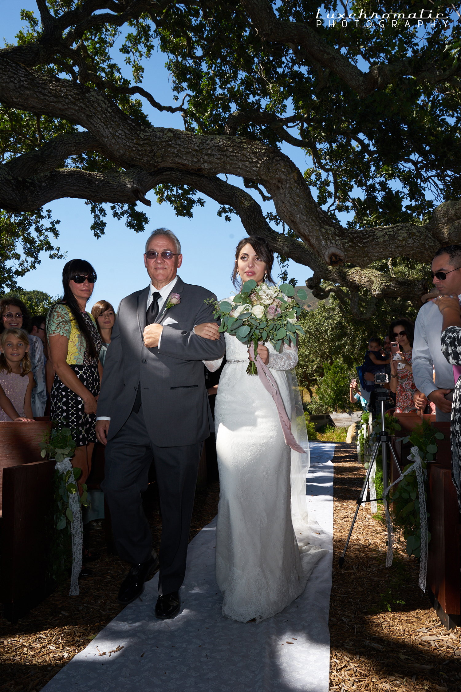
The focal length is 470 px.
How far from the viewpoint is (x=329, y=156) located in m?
11.1

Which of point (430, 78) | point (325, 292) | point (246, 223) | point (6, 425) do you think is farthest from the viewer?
point (325, 292)

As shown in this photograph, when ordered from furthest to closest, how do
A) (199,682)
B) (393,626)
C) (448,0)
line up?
(448,0), (393,626), (199,682)

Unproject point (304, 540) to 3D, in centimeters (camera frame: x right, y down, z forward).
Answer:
(76, 199, 486)

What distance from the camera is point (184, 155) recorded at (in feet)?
25.4

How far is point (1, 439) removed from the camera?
3863 millimetres

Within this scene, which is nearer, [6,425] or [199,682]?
[199,682]

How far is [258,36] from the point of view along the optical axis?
914 centimetres

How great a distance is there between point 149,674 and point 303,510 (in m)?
2.93

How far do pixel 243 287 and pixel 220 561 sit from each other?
2.07m

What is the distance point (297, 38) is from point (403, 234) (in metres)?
3.88

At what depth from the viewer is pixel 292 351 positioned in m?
3.59

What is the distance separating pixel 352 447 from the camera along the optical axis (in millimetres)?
13883

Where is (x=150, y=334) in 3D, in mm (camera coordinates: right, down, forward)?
(-549, -76, 3244)

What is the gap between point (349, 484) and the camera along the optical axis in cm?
819

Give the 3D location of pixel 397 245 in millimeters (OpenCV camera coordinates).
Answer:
(3021, -1820, 8547)

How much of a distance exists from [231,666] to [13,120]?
12.6 metres

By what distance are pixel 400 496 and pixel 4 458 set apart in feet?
10.4

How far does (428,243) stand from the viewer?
860 cm

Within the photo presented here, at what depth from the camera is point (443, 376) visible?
13.1 feet

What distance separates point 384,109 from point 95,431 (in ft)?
25.1

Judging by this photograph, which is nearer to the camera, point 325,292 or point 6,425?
point 6,425
